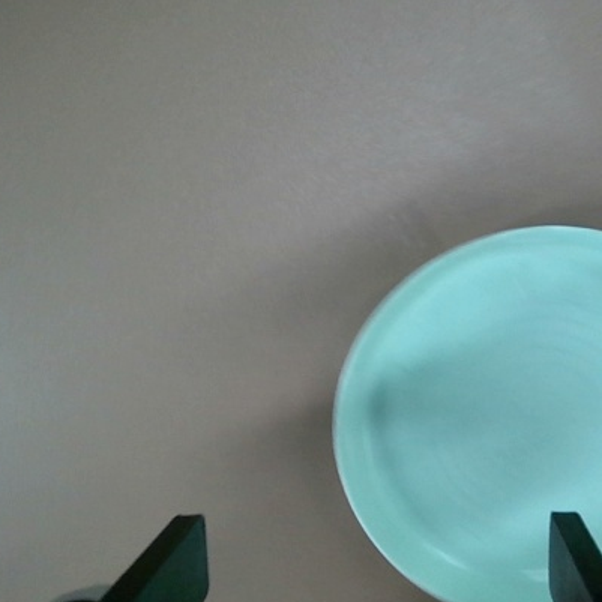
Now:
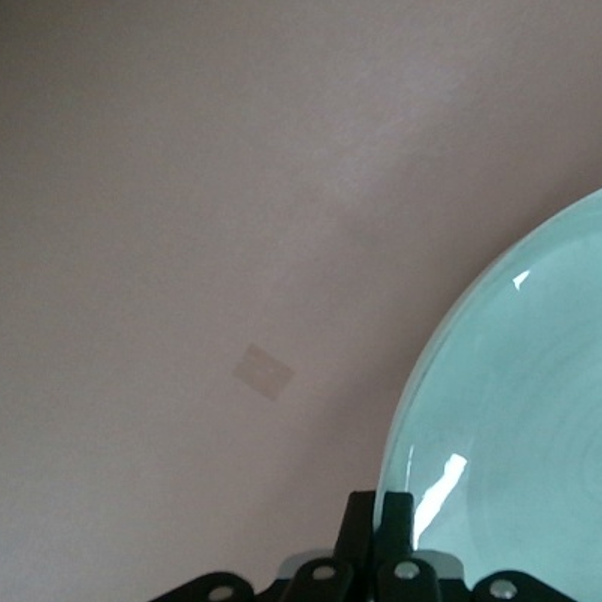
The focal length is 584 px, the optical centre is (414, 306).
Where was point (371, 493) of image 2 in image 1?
on the gripper
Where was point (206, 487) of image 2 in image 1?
[265, 363]
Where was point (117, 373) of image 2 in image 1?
[219, 176]
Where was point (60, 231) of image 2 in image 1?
out of view
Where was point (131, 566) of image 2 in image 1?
[120, 431]
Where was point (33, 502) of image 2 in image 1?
[30, 303]
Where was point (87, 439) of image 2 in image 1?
[140, 247]
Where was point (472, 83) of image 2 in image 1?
out of view
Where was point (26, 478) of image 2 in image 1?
[35, 268]
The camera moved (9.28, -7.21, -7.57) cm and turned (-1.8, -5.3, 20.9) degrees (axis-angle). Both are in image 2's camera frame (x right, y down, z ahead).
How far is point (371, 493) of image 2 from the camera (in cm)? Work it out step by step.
Same point in image 1: it moves with the camera, so can't triangulate
Estimated depth ≈ 16.2 cm
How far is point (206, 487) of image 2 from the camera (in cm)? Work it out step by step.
Same point in image 1: (265, 363)
Lens distortion: small
Corrected for the turn = (265, 363) rotated by (1.8, 5.3, -20.9) degrees = (347, 383)
Disparity in x = 347 − 206 = 141 px
Pixels from centre = 347 − 414 = -67 px
Depth = (focal length × move right − pixels from centre × move ahead) ÷ disparity = (584 × 9.28 − (-67) × (-7.57)) ÷ 141 = (5419.52 − 507.19) ÷ 141 = 4912.33 ÷ 141 = 34.8 cm
